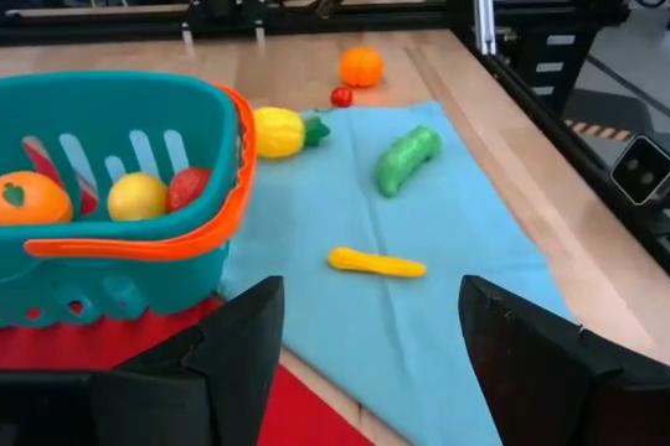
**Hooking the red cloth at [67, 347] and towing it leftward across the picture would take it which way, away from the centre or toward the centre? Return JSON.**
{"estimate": "away from the centre"}

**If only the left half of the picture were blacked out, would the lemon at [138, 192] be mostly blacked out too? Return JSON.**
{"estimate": "yes"}

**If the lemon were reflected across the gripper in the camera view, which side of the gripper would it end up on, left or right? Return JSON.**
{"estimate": "right"}

